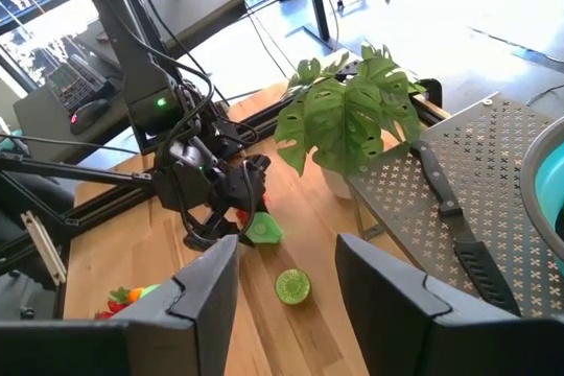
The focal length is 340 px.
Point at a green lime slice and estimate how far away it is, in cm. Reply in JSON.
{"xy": [291, 285], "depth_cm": 44.5}
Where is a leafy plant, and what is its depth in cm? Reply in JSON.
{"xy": [338, 114], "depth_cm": 37.8}
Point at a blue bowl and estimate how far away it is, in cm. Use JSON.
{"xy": [554, 170], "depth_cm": 26.0}
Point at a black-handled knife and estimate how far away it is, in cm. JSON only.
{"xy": [470, 250], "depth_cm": 29.2}
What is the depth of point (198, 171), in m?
0.390
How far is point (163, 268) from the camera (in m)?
0.579
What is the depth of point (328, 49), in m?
2.490
